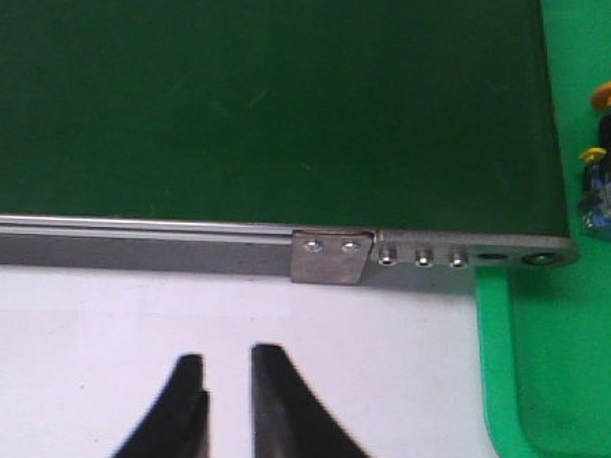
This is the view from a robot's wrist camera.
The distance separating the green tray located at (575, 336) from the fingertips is 0.262 m.
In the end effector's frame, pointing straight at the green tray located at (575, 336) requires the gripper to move down.
